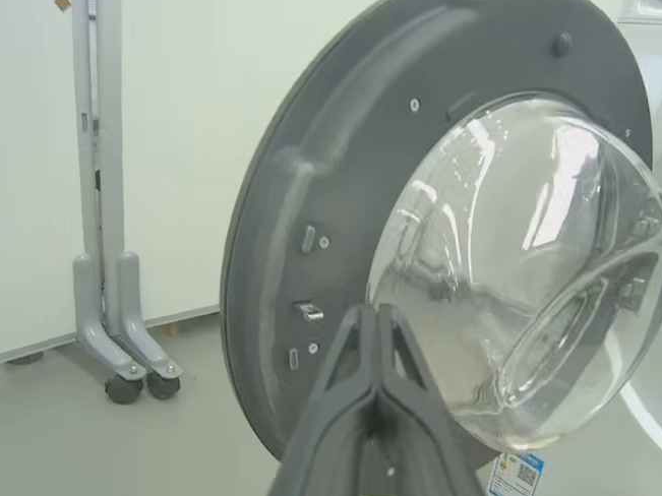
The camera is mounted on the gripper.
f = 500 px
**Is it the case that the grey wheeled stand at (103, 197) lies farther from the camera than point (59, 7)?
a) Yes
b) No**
a

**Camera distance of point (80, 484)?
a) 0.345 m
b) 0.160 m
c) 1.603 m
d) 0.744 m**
d

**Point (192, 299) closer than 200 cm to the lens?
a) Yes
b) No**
a

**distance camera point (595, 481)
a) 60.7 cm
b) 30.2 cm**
a

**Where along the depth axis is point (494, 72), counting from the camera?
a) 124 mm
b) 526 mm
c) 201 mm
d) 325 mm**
d

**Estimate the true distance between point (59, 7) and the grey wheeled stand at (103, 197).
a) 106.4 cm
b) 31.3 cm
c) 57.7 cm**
b

